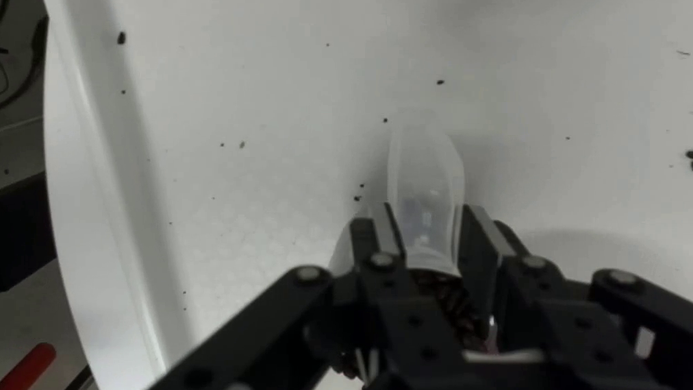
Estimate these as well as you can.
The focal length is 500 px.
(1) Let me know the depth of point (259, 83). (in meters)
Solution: 0.270
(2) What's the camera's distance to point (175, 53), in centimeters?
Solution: 27.0
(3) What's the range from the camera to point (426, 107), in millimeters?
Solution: 263
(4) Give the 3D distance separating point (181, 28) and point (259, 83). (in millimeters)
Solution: 51
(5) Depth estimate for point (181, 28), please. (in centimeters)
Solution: 26.5
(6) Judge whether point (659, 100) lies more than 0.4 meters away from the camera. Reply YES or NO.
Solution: NO
